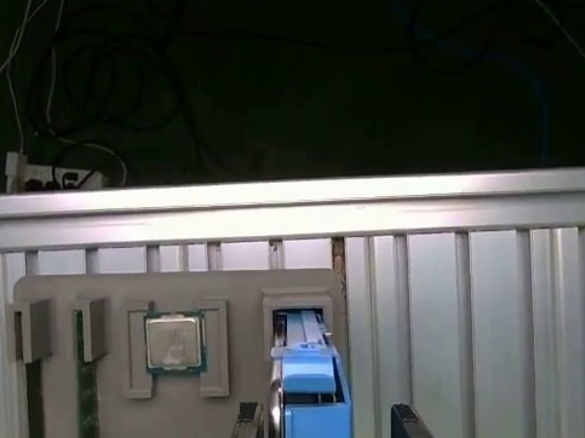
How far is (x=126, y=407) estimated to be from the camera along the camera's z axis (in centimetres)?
29.4

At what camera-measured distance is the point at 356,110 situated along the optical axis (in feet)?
3.816

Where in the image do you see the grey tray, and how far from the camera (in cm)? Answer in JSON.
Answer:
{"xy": [237, 297], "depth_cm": 29.8}

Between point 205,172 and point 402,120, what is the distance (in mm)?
490

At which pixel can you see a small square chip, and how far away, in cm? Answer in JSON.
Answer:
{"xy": [175, 343], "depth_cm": 28.5}

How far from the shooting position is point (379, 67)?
1168 mm

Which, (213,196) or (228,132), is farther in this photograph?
(228,132)

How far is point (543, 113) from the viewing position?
1176 mm

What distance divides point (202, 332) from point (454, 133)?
40.37 inches

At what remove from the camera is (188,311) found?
28.8cm

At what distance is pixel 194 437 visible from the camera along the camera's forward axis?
11.55 inches

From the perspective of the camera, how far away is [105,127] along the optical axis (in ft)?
3.787

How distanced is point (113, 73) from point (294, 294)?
3.461 ft

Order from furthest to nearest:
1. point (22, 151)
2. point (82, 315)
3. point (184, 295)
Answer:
point (22, 151) > point (184, 295) > point (82, 315)

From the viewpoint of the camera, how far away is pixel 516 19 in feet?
3.867

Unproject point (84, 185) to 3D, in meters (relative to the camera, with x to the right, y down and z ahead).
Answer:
(-0.490, -0.078, 1.121)

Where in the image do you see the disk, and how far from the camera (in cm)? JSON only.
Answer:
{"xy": [313, 425], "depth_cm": 14.7}

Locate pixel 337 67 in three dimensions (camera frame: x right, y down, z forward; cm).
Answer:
(10.7, -36.3, 116.6)

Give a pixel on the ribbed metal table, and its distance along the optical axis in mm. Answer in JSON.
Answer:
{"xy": [504, 345], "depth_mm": 308}

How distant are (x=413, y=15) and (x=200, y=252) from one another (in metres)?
1.065

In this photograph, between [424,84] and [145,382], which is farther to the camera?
[424,84]
